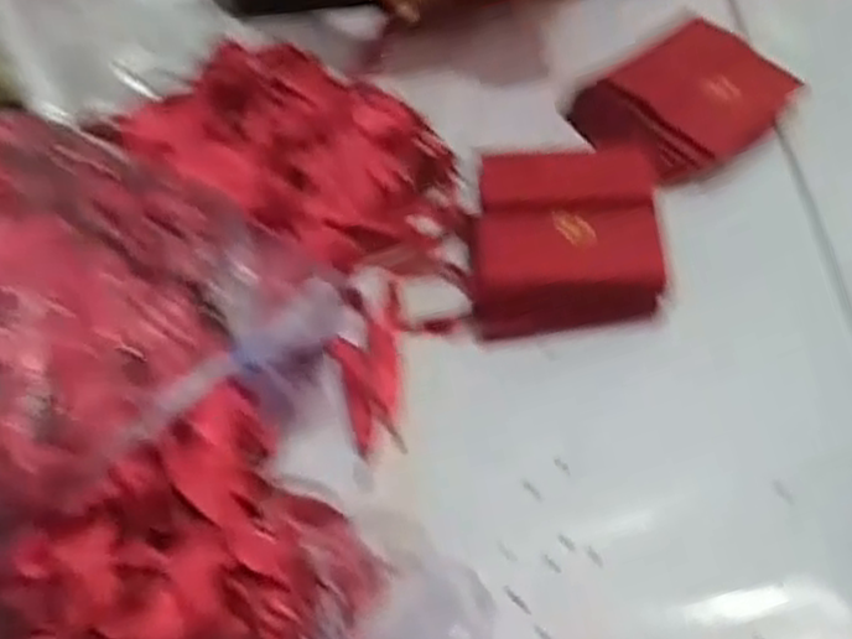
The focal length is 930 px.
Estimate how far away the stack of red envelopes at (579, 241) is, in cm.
72.7
